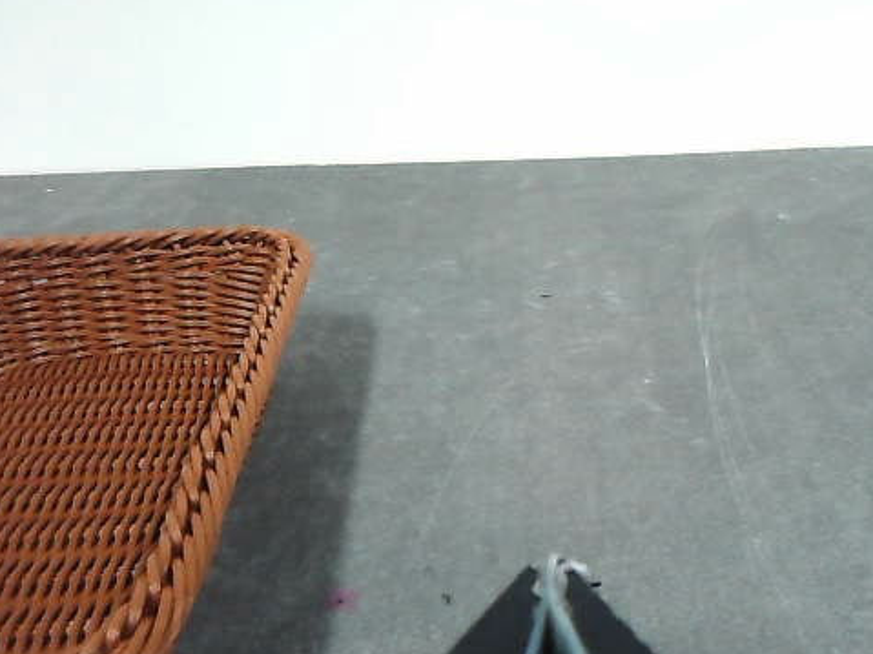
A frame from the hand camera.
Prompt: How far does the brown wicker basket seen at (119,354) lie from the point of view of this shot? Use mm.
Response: 407

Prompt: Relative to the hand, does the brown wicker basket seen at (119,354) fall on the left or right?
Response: left

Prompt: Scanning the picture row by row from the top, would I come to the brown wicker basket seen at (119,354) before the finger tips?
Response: yes

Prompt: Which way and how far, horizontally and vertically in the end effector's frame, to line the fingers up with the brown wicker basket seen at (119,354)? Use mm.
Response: 215 left, 42 down

